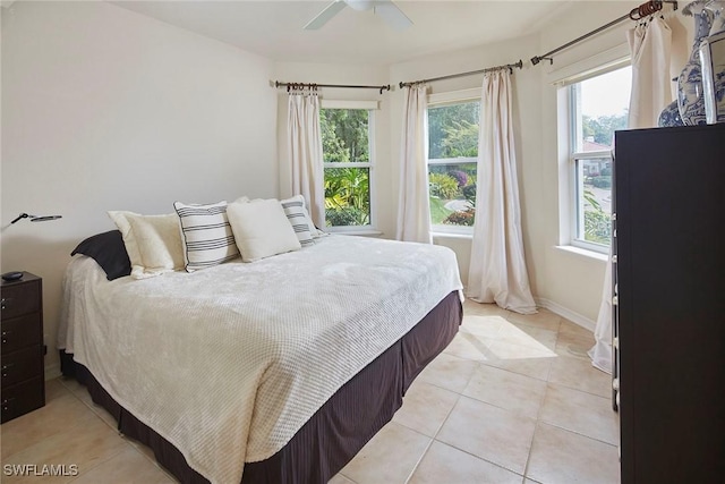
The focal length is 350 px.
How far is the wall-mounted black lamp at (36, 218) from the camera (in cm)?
208.5
